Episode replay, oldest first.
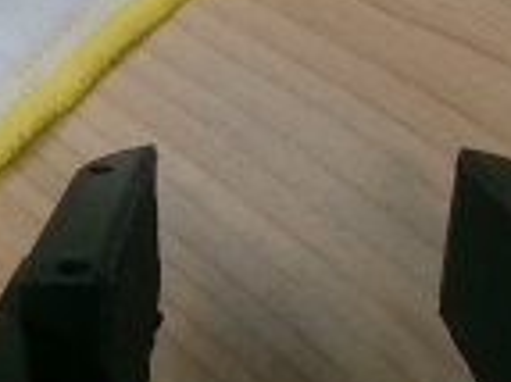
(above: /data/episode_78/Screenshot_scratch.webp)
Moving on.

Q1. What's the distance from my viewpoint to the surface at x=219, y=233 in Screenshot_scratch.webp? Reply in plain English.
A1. 12.6 cm.

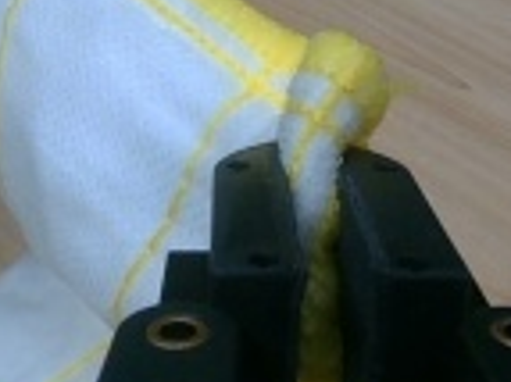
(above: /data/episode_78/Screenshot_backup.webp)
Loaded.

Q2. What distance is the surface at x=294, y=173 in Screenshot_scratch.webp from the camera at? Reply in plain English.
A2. I'd say 13.2 cm.

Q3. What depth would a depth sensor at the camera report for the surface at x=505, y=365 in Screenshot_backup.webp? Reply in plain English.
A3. 6.6 cm or so.

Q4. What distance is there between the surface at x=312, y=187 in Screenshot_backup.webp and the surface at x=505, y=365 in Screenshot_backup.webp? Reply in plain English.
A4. approx 3.5 cm

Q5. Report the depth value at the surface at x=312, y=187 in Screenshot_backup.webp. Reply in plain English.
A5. Around 9.5 cm.

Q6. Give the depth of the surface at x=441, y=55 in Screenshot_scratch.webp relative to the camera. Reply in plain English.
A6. Approximately 14.4 cm.

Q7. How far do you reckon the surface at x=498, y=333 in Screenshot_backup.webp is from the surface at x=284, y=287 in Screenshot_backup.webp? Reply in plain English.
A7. Best guess: 2.0 cm.

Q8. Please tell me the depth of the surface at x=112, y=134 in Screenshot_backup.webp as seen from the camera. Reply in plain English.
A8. That's 10.6 cm.

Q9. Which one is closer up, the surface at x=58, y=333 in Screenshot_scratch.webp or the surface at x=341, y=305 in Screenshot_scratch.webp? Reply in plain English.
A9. The surface at x=58, y=333 in Screenshot_scratch.webp is closer to the camera.

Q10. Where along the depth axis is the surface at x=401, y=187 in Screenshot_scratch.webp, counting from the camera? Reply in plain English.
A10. Roughly 13.1 cm from the viewpoint.

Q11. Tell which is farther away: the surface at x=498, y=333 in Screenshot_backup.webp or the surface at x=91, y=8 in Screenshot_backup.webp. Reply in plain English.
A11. The surface at x=91, y=8 in Screenshot_backup.webp, it's more distant.

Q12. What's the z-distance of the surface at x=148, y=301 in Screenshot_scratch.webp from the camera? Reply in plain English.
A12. Roughly 8.8 cm from the viewpoint.

